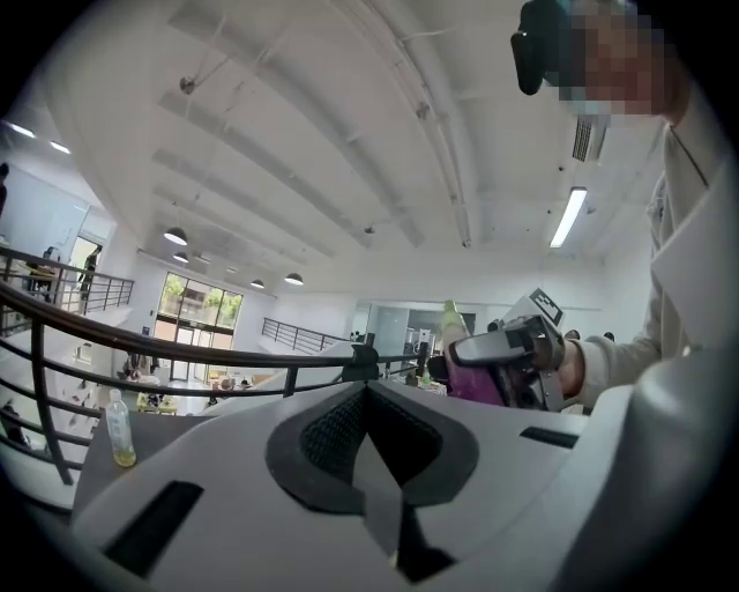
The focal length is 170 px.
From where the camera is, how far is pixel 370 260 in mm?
4665

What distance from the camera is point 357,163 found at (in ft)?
7.038

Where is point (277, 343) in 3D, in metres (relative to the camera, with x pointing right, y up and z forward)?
(-3.249, -1.886, 5.911)

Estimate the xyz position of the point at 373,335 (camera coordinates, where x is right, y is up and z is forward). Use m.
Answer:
(0.190, -1.011, 4.029)

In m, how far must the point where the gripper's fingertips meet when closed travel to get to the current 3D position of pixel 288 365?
1.048

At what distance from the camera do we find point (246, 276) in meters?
6.242

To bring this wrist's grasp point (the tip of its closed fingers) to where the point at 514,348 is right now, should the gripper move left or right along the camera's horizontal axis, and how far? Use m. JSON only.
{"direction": "right", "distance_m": 0.134}

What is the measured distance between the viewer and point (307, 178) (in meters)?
2.778

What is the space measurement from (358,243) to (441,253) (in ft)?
6.840

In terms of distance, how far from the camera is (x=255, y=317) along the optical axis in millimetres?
6376

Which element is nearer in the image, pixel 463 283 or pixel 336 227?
pixel 463 283

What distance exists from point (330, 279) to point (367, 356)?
4305 mm

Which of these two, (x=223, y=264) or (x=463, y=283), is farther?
(x=223, y=264)

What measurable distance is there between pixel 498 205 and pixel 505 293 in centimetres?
149.9

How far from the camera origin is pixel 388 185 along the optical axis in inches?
101.21

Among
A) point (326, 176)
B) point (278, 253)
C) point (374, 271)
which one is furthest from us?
point (278, 253)

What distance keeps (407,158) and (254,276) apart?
22.601 ft

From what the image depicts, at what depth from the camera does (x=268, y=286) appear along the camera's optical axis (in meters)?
6.776

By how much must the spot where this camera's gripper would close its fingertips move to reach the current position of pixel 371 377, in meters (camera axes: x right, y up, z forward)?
(0.038, -0.617, 1.189)

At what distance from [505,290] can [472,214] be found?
145.9 centimetres

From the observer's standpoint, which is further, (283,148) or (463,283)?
(463,283)

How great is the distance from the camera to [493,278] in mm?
2785

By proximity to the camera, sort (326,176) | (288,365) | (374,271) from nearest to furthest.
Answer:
1. (288,365)
2. (326,176)
3. (374,271)

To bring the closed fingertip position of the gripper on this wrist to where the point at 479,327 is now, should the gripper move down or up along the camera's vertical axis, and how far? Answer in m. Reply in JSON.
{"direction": "down", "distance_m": 0.807}

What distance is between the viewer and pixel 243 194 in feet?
10.585

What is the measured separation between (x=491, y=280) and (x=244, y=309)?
7972 millimetres

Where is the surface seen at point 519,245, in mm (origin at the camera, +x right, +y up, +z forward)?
(2915, 902, 2608)
